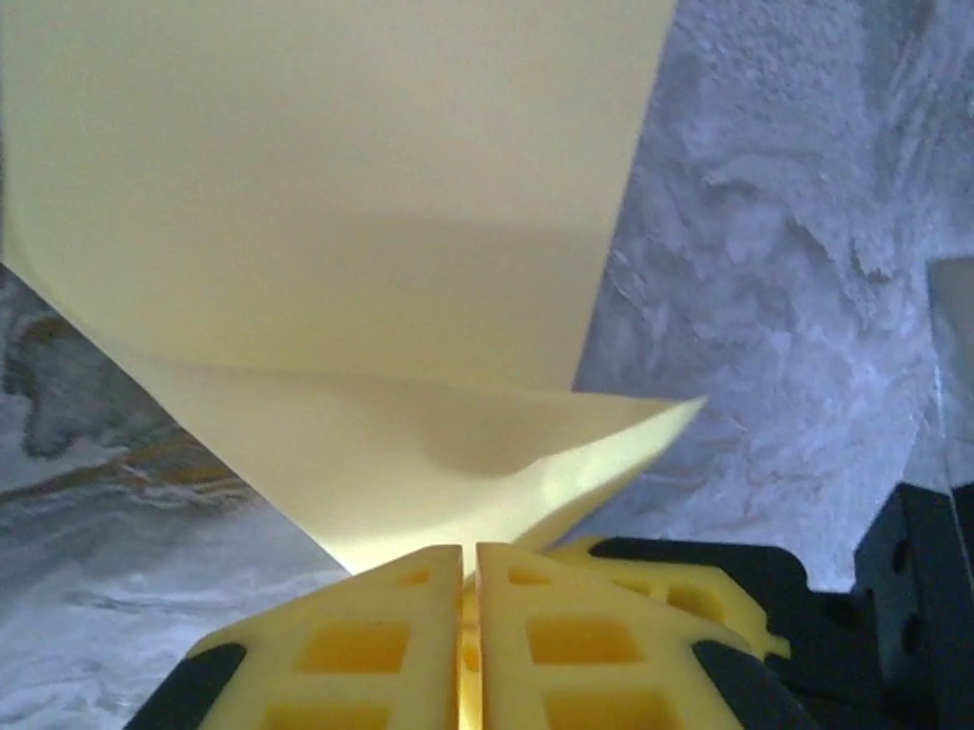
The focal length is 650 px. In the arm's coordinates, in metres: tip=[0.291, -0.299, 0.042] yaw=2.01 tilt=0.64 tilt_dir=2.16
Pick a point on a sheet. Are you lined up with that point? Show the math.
Sheet: pixel (335, 189)
Where the gripper would land if it went straight down: (411, 528)
Gap right in the image ≈ -0.004 m
Gap up in the image ≈ 0.054 m
Image right, in the arm's axes = (cos(yaw), sin(yaw)) = (cos(2.01), sin(2.01)) = (-0.425, 0.905)
Image up, in the arm's axes = (-sin(yaw), cos(yaw)) = (-0.905, -0.425)
Move = gap right × image right + gap up × image up = -0.004 × (-0.425, 0.905) + 0.054 × (-0.905, -0.425) = (-0.047, -0.027) m
New position = tip + move = (0.291, -0.299) + (-0.047, -0.027) = (0.244, -0.326) m
Length of the move = √((-0.047)² + (-0.027)²) = 0.054 m
Lined up (within 0.02 m)? 0.054 ≥ 0.02, so no
